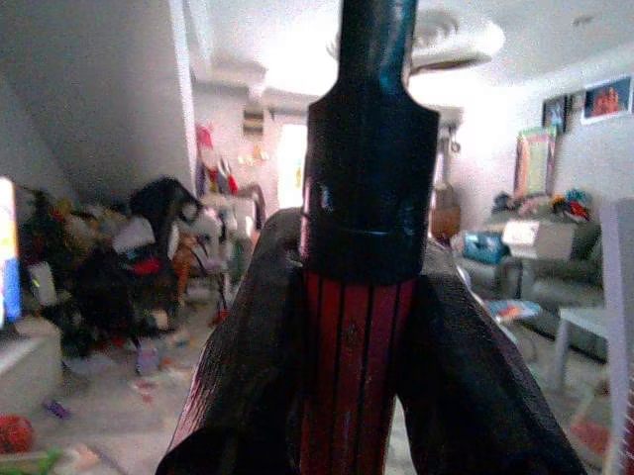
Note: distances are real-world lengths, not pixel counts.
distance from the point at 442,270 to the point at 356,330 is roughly 0.7 inches
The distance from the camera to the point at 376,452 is 3.2 inches.
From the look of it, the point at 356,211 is 2.4 inches from the camera.
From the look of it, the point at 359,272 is 2.5 inches from the camera.
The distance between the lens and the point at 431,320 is 2.5 inches.
